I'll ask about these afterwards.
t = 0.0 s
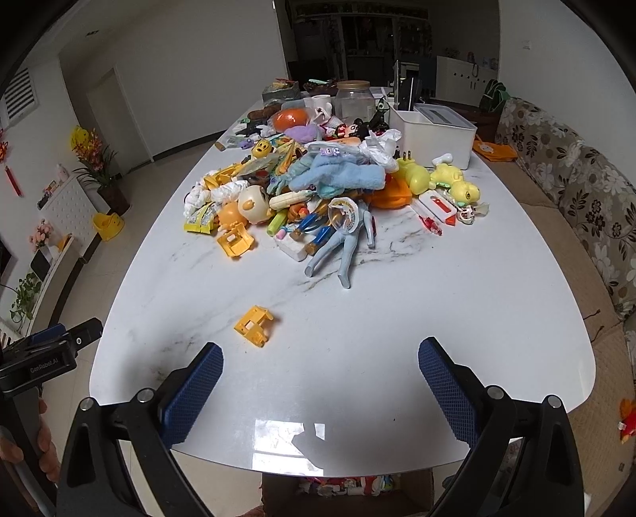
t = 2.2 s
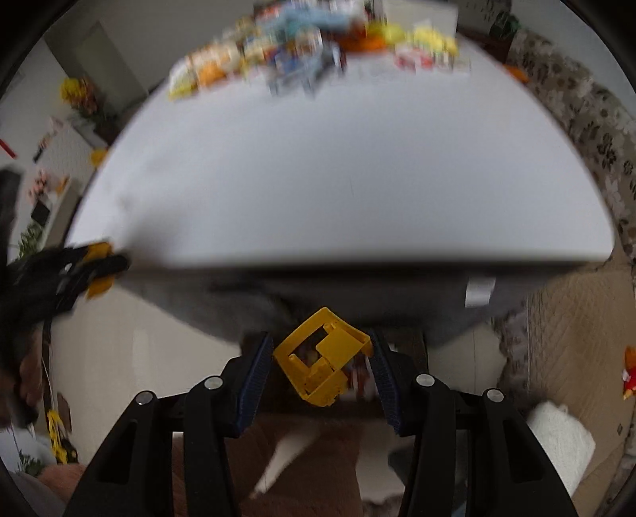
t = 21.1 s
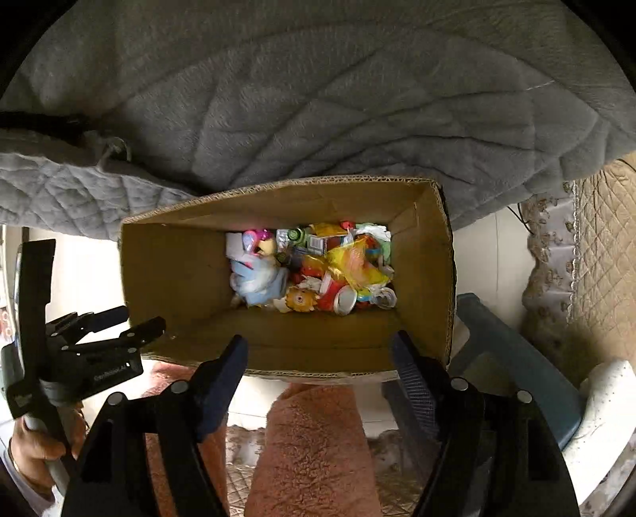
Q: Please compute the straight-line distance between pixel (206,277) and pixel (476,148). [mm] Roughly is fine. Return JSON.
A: {"result_mm": 452}
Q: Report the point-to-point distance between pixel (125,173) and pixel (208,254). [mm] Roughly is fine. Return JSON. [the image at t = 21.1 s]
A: {"result_mm": 317}
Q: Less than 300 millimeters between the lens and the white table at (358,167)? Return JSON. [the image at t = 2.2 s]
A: {"result": true}
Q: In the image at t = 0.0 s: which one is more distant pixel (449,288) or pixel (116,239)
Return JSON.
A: {"result": "pixel (116,239)"}
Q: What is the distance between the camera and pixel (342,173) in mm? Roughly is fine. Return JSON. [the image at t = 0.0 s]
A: {"result_mm": 292}
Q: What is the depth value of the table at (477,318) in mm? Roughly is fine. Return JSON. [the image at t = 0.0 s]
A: {"result_mm": 244}
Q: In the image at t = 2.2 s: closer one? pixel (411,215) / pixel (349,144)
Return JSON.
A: {"result": "pixel (411,215)"}
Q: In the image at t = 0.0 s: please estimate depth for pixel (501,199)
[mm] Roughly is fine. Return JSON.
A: {"result_mm": 370}
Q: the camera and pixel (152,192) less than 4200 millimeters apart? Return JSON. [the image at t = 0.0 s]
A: {"result": true}
